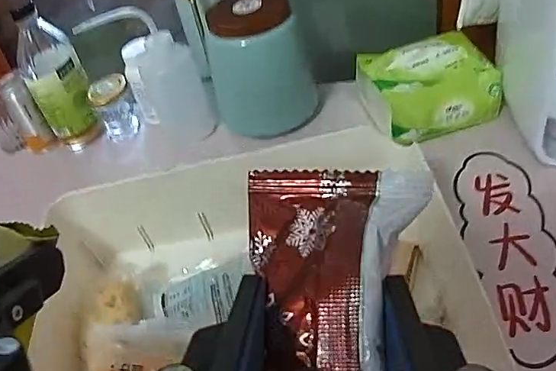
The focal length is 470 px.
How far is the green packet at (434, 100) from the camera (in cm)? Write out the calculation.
True span ≈ 9.5 cm
Edge pixels: (419, 42), (443, 134)
Apparent span = √((443 − 419)² + (134 − 42)²) = 95 px
Depth = focal length × true span ÷ apparent span = 470 × 9.5 ÷ 95 = 47.0 cm
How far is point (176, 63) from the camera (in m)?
0.453
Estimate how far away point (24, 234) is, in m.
0.145
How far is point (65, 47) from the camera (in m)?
0.472
